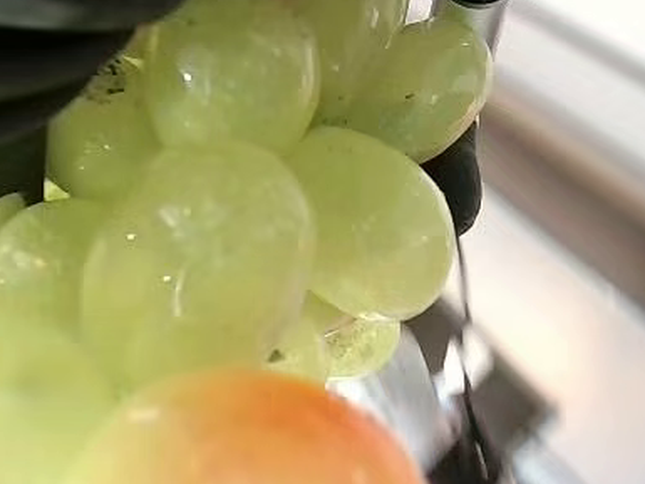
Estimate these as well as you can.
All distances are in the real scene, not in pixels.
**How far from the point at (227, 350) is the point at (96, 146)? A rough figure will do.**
The 3D distance between the point at (96, 146) and the point at (227, 350) comes to 32 mm.

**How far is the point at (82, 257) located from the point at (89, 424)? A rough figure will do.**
The point at (89, 424) lies at a distance from the point at (82, 257) of about 21 mm.

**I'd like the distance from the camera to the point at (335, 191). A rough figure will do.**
The distance from the camera to the point at (335, 191) is 76 mm.

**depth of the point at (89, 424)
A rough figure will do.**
The photo places the point at (89, 424) at a depth of 64 mm.

